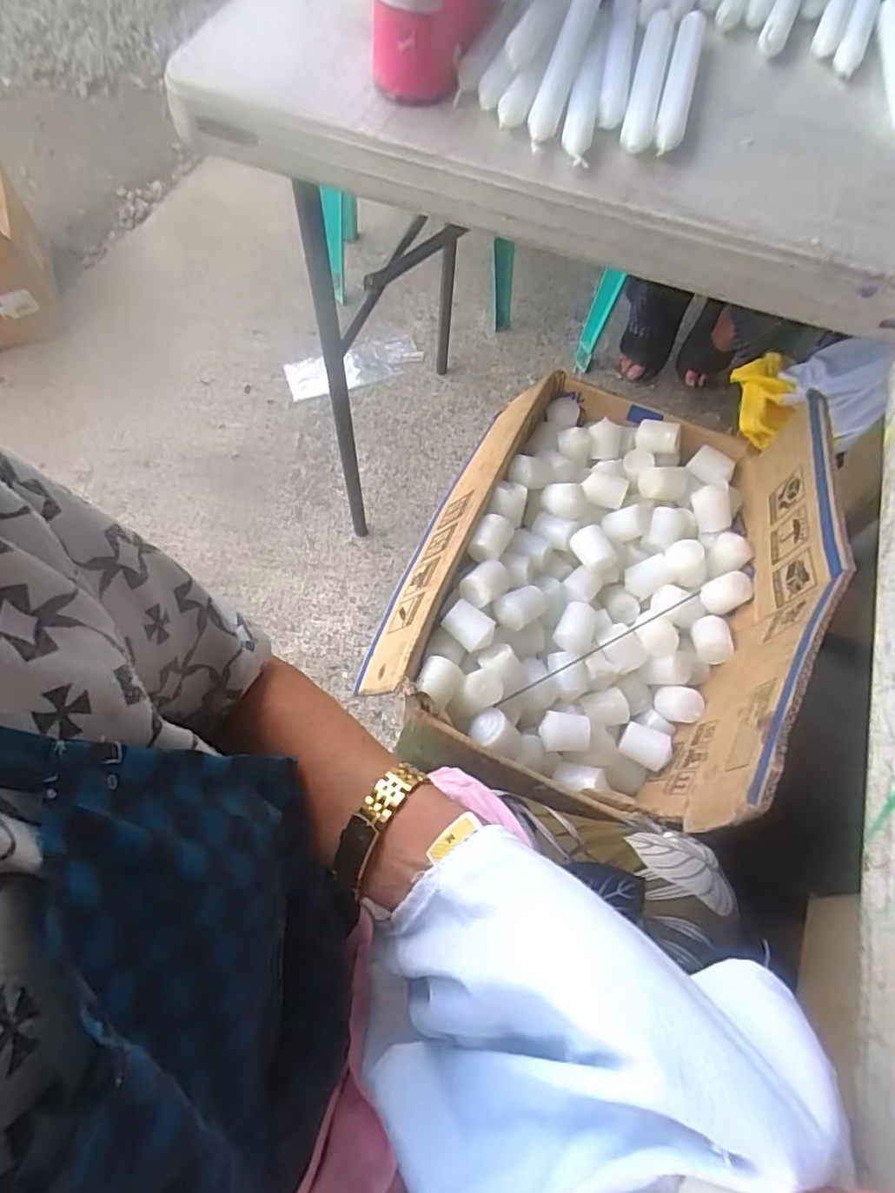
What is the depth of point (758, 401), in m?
0.945
